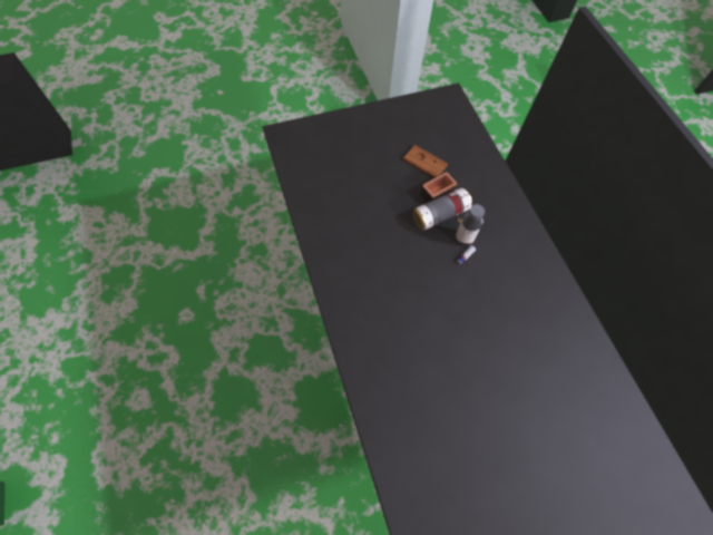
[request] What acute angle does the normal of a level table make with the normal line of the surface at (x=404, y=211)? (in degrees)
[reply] 0 degrees
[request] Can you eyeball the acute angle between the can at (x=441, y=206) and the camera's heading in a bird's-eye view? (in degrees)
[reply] 59 degrees
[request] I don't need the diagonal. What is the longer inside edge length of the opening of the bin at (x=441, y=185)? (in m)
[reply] 0.06m
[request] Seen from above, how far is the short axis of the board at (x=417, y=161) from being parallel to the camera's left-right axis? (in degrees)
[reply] 57 degrees
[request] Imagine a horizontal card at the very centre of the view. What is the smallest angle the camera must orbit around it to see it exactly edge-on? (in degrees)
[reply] 63 degrees
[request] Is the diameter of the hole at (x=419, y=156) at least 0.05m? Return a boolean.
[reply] false
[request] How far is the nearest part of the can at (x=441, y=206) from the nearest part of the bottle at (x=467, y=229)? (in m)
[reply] 0.03m
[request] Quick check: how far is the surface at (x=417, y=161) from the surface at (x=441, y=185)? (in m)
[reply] 0.09m
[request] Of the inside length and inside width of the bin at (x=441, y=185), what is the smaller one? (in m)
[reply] 0.03m
